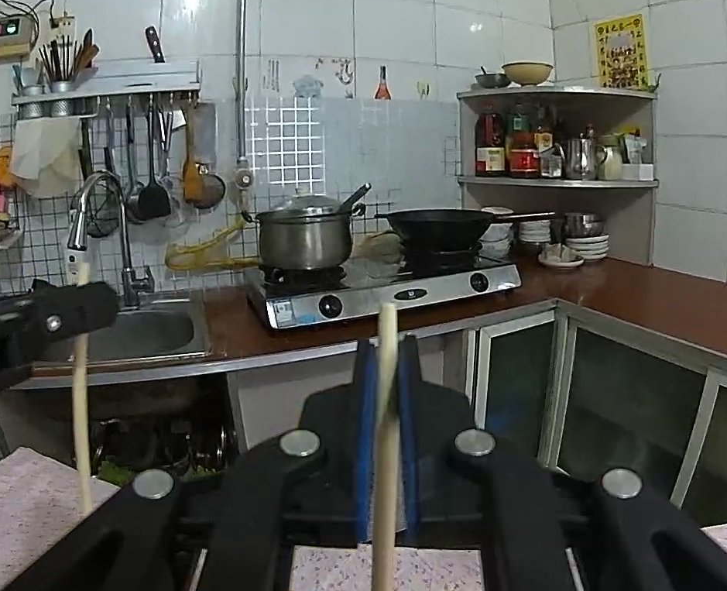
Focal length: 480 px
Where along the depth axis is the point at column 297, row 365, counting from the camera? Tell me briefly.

I'd estimate 109 cm.

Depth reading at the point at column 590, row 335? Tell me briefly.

Approximately 123 cm.

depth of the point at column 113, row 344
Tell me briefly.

Its depth is about 102 cm.

